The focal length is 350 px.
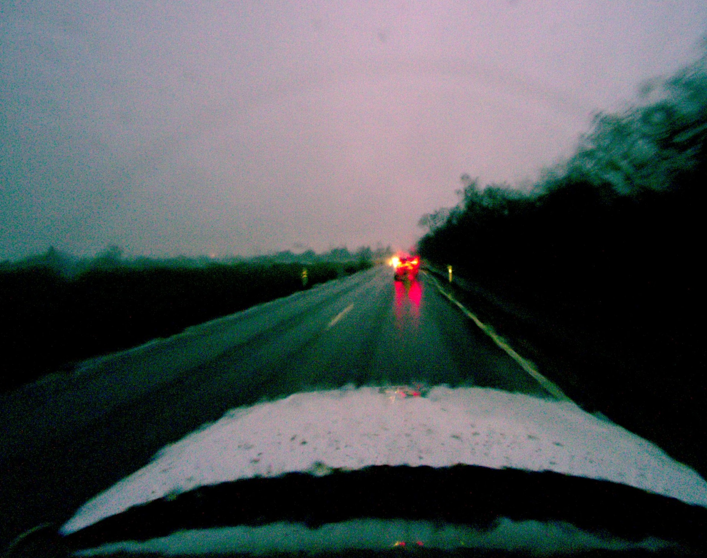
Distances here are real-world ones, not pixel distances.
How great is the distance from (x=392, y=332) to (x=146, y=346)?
4.84 m

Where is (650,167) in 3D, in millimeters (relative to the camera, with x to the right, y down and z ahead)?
(8679, -3219, 8896)

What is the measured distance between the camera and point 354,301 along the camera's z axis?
11.7 meters

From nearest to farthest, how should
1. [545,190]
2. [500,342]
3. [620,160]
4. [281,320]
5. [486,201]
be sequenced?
1. [500,342]
2. [281,320]
3. [620,160]
4. [545,190]
5. [486,201]

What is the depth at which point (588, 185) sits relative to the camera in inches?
462

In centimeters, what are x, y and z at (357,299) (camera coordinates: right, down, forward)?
(15, 66, 1149)

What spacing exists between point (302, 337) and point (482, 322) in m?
3.89

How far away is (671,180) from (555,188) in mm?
8263

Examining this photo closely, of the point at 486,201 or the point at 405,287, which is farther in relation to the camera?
the point at 486,201

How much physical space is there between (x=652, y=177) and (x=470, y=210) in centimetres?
2025

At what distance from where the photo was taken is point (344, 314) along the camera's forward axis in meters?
9.69

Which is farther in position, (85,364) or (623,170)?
(623,170)

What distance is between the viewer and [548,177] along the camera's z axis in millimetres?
18392

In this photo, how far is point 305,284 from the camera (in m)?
21.4

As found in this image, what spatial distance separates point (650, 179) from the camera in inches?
375

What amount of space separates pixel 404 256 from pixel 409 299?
9.71 feet

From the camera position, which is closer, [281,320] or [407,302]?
[281,320]

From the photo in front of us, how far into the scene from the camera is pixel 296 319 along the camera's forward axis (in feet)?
30.7

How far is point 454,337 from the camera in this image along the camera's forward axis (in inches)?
251

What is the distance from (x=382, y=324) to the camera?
800 centimetres

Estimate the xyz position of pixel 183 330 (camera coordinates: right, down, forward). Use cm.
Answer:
(-406, 121, 917)

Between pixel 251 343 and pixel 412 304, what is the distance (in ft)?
58.2

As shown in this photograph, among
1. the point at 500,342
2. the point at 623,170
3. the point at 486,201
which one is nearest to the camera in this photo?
the point at 500,342
